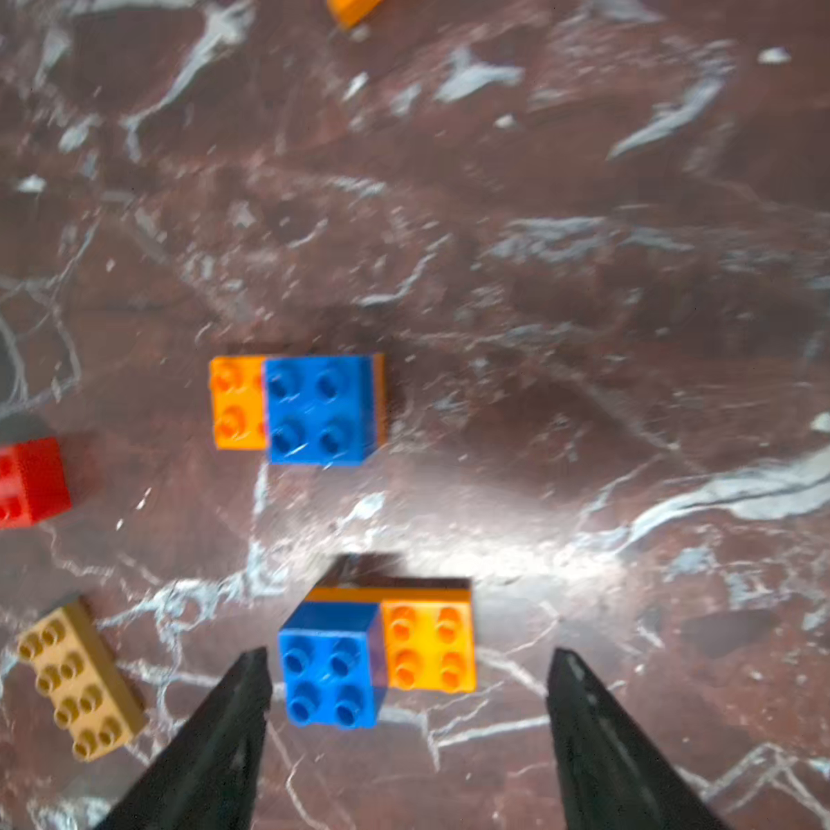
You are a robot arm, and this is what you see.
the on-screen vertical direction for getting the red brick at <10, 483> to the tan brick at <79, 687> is down
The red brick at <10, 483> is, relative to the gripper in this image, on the left.
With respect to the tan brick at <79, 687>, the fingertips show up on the right side of the frame.
